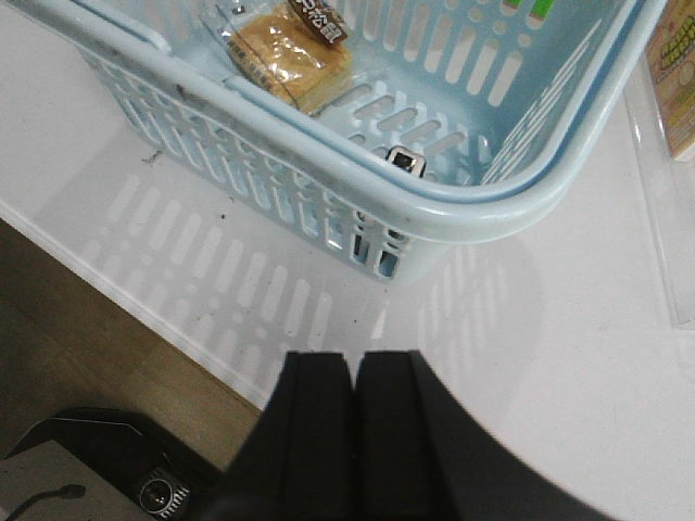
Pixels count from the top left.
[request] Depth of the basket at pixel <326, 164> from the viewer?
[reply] 20.7 cm
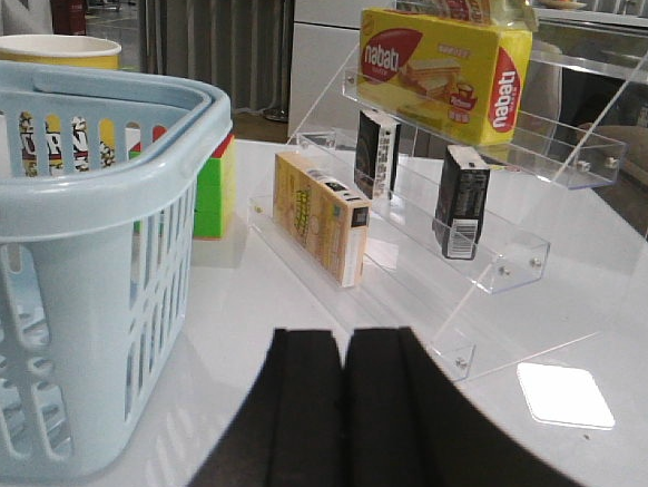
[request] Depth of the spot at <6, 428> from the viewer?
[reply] 28.0 cm
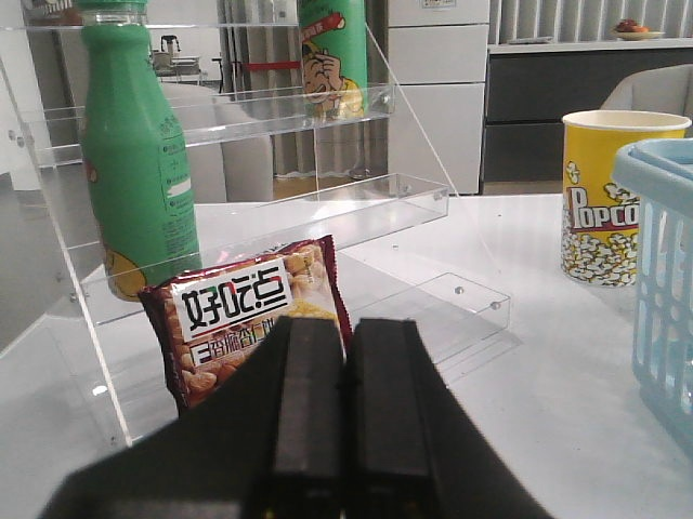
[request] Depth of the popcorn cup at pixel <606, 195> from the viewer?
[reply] 54.3 cm
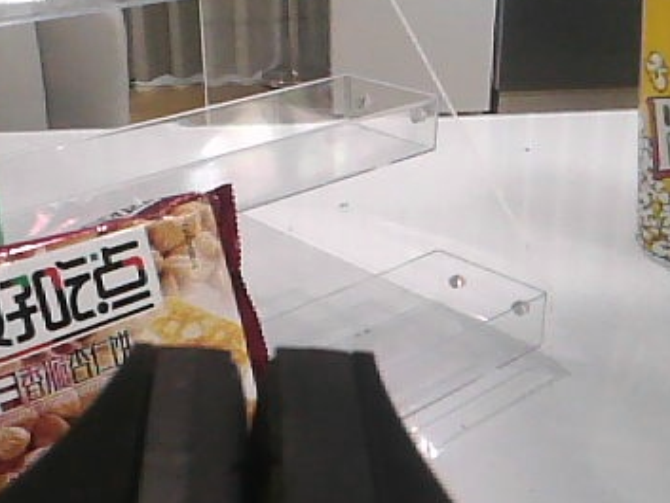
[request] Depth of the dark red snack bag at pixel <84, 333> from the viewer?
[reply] 34.9 cm
